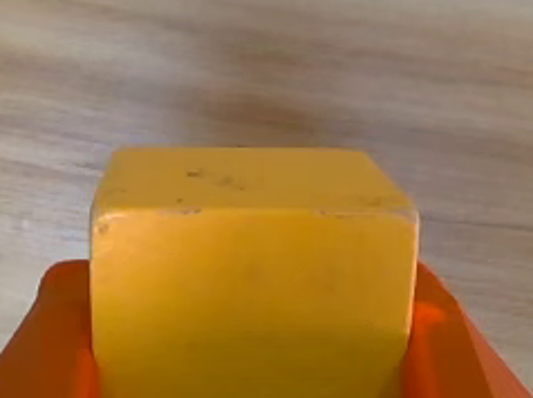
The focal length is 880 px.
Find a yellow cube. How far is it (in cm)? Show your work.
Location: (254, 269)
Opposite edges: (92, 314), (410, 314)
Span in pixels = 410 - 92 = 318 px
Real span ≈ 4.3 cm
Depth = focal length × real span / span in pixels = 880 × 4.3 / 318 = 11.9 cm
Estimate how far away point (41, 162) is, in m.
0.247
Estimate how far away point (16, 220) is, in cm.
25.1
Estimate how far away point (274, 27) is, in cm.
23.5
